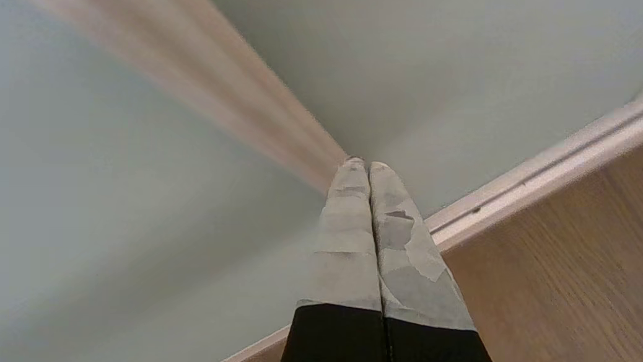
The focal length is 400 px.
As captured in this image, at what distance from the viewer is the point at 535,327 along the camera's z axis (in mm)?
651

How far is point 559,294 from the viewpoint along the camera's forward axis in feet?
2.15

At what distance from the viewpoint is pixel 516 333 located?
65.7 cm

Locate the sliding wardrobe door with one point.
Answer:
(85, 186)

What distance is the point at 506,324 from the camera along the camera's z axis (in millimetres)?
665

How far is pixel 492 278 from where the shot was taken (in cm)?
69.5

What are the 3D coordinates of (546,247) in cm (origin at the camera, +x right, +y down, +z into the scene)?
(39.6, 11.8, 68.5)

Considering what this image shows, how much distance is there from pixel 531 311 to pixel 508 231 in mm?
142

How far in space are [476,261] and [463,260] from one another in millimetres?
22

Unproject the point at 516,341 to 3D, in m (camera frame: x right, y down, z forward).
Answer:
(0.330, 0.272, 0.652)

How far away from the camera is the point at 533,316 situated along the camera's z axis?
0.66m

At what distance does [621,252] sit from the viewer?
65.0cm

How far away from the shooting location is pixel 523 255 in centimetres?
69.2

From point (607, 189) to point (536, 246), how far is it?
0.16 metres

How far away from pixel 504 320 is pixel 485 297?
1.81 inches
